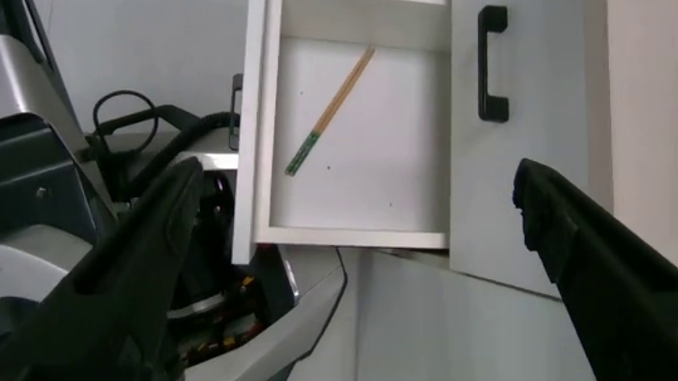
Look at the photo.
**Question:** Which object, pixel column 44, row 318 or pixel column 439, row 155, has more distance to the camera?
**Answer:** Pixel column 439, row 155.

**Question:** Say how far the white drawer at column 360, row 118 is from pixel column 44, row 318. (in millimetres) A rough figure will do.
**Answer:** 549 millimeters.

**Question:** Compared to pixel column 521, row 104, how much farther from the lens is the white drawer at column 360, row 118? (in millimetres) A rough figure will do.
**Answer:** 268 millimeters.

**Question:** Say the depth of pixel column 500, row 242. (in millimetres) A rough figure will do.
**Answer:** 361 millimeters.

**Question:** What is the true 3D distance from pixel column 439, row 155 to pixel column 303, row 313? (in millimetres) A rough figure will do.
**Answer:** 352 millimeters.

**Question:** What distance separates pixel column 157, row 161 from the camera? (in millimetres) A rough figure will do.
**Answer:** 668 millimeters.

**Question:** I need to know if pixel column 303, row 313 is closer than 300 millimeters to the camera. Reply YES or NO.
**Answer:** NO.

